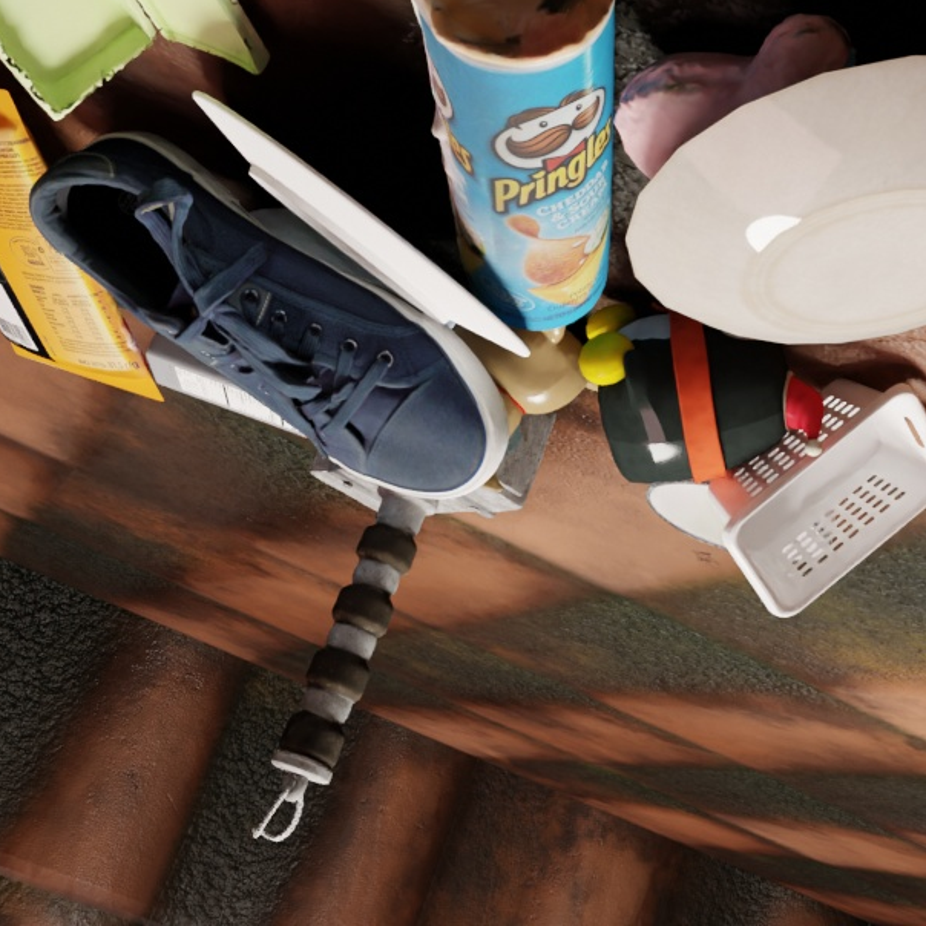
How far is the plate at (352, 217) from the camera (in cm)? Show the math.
Edges: (191, 96), (528, 357)
Actual size across the line of sight: about 21.3 cm
Size in pixels = sqrt((528 - 191)^2 + (357 - 96)^2) = 426 px
Focal length: about 1410 px
Depth = focal length * actual size / size in pixels = 1410 * 21.3 / 426 = 70.5 cm
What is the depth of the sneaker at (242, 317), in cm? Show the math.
Edges: (60, 160), (496, 475)
Actual size across the line of sight: about 28.6 cm
Size in pixels = sqrt((496 - 60)^2 + (475 - 160)^2) = 538 px
Depth = focal length * actual size / size in pixels = 1410 * 28.6 / 538 = 75.0 cm
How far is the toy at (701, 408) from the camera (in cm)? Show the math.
Edges: (597, 400), (822, 400)
Actual size across the line of sight: about 12.0 cm
Size in pixels = 822 - 597 = 225 px
Depth = focal length * actual size / size in pixels = 1410 * 12.0 / 225 = 75.2 cm
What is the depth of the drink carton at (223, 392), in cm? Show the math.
Edges: (151, 338), (301, 437)
Actual size across the line of sight: about 13.3 cm
Size in pixels = sqrt((301 - 151)^2 + (437 - 338)^2) = 180 px
Depth = focal length * actual size / size in pixels = 1410 * 13.3 / 180 = 104.2 cm
